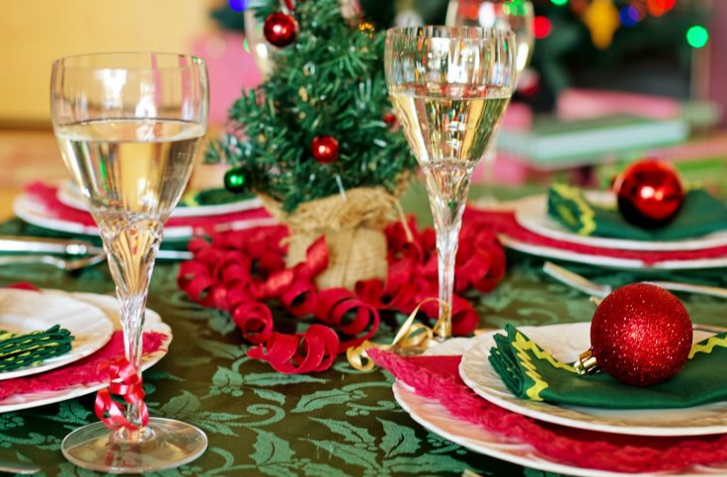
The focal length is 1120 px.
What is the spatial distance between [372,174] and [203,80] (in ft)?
1.23

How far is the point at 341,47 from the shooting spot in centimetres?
106

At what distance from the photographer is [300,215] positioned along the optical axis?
109 cm

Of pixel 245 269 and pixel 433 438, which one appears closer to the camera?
pixel 433 438

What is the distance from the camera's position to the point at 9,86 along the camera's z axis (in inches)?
266

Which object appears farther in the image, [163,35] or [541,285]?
[163,35]

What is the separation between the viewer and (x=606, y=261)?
1235 millimetres

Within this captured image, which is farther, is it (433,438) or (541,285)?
(541,285)

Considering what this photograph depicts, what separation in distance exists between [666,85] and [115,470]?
5565mm

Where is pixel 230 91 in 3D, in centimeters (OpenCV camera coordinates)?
(-60, -66, 503)

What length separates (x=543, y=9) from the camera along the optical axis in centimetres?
527

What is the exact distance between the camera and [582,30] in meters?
5.36

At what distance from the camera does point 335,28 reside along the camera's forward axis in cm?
107

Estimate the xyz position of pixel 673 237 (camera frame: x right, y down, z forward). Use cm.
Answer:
(36, 0, 129)

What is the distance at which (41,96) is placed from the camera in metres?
6.73

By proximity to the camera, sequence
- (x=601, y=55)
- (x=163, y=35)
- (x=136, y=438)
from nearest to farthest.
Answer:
1. (x=136, y=438)
2. (x=601, y=55)
3. (x=163, y=35)

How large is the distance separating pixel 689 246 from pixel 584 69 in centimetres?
465

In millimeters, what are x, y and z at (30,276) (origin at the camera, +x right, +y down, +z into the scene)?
(-355, 40, 1197)

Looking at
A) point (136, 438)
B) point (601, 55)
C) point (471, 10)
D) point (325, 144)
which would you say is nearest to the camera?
point (136, 438)

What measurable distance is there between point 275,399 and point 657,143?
2.43 meters

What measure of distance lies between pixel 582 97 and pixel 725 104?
160 cm

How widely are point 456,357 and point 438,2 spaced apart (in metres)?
4.49

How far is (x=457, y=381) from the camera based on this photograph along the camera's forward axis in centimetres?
79
